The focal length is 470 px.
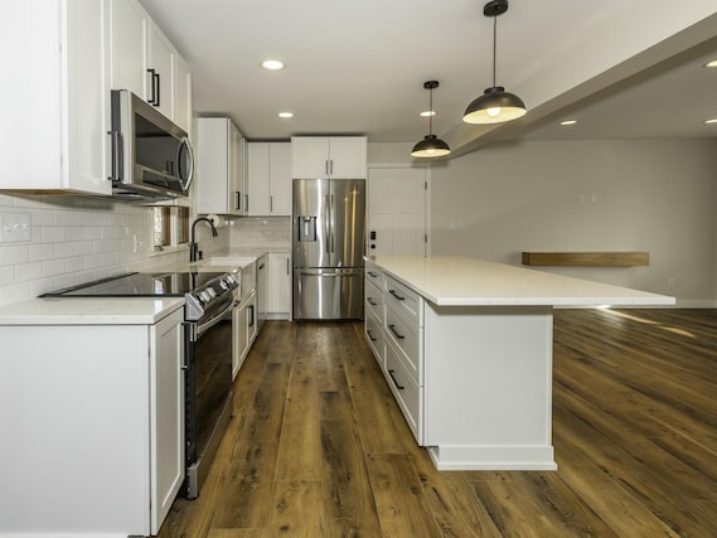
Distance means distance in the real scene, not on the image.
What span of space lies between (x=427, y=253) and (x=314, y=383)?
11.6ft

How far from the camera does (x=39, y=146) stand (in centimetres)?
157

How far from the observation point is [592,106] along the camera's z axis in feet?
15.5

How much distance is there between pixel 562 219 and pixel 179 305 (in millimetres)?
5959

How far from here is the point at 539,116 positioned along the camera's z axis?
3.94 metres

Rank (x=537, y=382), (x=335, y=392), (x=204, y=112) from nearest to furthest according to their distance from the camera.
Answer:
(x=537, y=382), (x=335, y=392), (x=204, y=112)

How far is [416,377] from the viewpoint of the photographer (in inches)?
91.2

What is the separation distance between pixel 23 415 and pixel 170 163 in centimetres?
137

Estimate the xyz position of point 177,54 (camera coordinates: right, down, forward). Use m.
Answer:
(-1.09, -1.29, 2.83)

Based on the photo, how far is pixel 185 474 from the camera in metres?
1.89

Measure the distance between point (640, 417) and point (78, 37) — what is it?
3.33 metres

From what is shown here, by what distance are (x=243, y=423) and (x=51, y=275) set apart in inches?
49.4

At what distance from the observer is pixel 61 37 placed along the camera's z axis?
5.15ft

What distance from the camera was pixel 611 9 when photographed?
8.42ft

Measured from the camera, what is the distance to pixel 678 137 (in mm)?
6362

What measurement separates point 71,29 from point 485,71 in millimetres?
2797

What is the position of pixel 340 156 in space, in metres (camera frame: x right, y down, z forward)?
(-0.21, -1.33, 5.58)

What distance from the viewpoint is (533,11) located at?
8.47ft

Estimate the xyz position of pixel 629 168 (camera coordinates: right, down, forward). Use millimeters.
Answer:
(3688, -1373, 6478)

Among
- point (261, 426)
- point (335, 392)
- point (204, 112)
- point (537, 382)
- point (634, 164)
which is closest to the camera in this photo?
point (537, 382)

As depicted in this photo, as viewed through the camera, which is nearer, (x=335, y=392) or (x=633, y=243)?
(x=335, y=392)

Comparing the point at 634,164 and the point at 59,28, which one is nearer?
the point at 59,28

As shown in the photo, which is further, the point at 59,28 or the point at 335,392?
the point at 335,392
